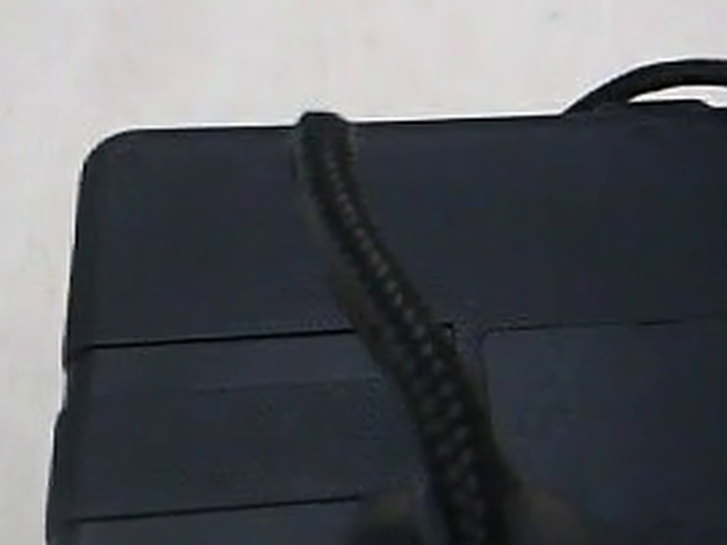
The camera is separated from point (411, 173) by 30.0 centimeters.
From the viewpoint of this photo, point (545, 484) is 25.1 centimeters away.
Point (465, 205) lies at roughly 29.4 centimeters from the camera.
